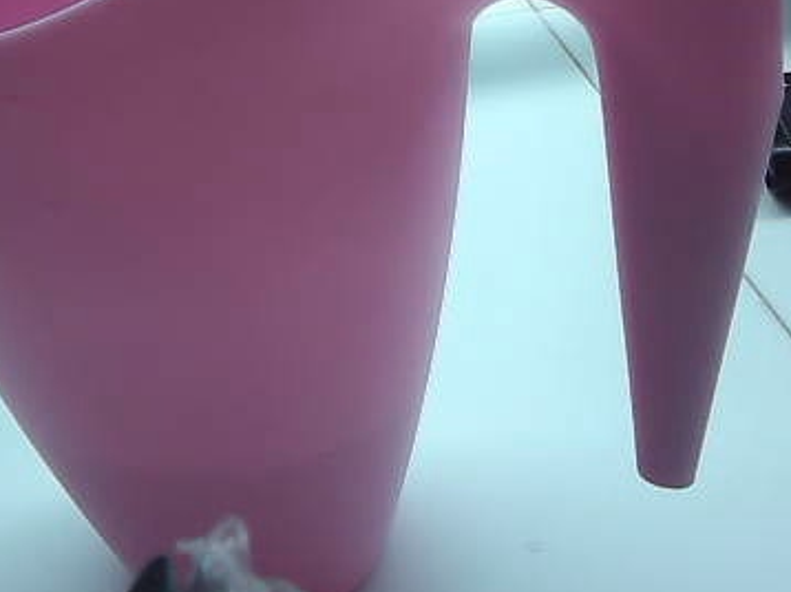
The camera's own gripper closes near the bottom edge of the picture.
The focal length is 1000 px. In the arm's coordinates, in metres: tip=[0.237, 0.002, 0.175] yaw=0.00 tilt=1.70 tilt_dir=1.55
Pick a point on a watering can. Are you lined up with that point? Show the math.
Watering can: pixel (224, 228)
Where the gripper would land if lowered straight down: below the image
Offset right in the image ~ -0.004 m
Offset up in the image ~ 0.094 m
Image right, in the arm's axes = (cos(yaw), sin(yaw)) = (cos(0.00), sin(0.00)) = (1.000, 0.000)
Image up, in the arm's axes = (-sin(yaw), cos(yaw)) = (0.000, 1.000)
Move = offset right * image right + offset up * image up = -0.004 * (1.000, 0.000) + 0.094 * (0.000, 1.000) = (-0.004, 0.094) m
New position = tip + move = (0.237, 0.002) + (-0.004, 0.094) = (0.233, 0.096) m
Distance to move = sqrt((-0.004)**2 + 0.094**2) = 0.094 m
Lined up (within 0.02 m)? 0.094 >= 0.02, so no
